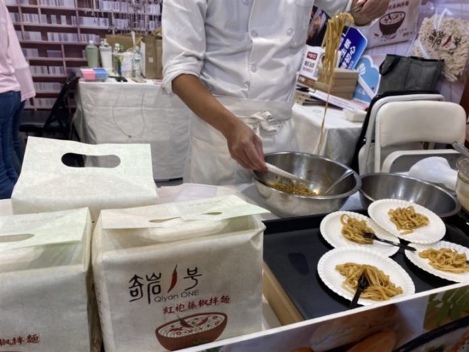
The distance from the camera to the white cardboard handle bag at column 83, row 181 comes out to 2.6 feet.
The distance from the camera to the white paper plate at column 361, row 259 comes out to 3.2 feet.
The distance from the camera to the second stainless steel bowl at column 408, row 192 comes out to 4.2 feet.
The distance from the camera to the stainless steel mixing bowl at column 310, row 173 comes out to 4.2 feet.
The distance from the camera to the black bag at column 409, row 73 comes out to 8.0 feet.
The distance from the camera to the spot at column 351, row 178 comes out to 3.9 feet.
